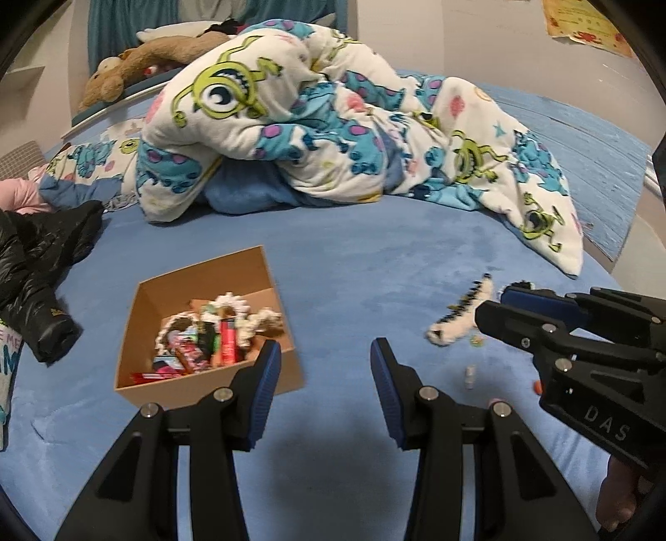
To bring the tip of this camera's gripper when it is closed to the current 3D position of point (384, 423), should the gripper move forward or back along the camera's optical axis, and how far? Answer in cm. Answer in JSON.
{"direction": "forward", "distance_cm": 9.5}

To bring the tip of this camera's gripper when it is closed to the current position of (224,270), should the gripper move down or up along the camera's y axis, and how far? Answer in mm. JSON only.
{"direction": "up", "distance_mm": 47}

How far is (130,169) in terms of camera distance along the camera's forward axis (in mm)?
749

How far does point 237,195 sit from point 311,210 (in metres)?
0.180

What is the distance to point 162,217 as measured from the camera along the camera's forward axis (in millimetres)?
569

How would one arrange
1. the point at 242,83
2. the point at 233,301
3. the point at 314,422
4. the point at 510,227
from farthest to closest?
the point at 510,227 → the point at 242,83 → the point at 233,301 → the point at 314,422

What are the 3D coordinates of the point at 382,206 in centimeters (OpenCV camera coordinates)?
(13.5, -17.3, 58.6)

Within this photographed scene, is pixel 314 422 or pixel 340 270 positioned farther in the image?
pixel 340 270

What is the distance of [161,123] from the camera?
35.7 cm

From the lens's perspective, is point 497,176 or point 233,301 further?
point 497,176

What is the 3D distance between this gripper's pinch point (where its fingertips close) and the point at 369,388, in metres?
0.160

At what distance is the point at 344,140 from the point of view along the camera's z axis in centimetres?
54.3

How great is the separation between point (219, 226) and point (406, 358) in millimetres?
506

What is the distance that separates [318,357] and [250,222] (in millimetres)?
392

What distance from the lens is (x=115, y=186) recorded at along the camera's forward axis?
73.2 centimetres

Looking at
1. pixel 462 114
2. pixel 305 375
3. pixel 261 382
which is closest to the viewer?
pixel 261 382

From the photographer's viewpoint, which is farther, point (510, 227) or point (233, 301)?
point (510, 227)

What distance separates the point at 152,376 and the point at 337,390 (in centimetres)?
20.3

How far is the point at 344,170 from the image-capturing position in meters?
0.541

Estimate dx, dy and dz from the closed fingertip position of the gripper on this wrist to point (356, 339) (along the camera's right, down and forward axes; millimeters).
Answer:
(38, 40, 179)

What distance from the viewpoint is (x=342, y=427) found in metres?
0.228

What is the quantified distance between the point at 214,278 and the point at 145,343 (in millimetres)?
137

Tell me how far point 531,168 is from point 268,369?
79.6 centimetres

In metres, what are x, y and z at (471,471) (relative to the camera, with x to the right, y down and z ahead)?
(0.143, 0.190, 0.168)

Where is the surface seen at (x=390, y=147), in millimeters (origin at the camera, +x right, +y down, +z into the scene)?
(157, -321, 554)

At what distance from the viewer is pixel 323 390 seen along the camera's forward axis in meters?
0.261

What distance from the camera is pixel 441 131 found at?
0.599 meters
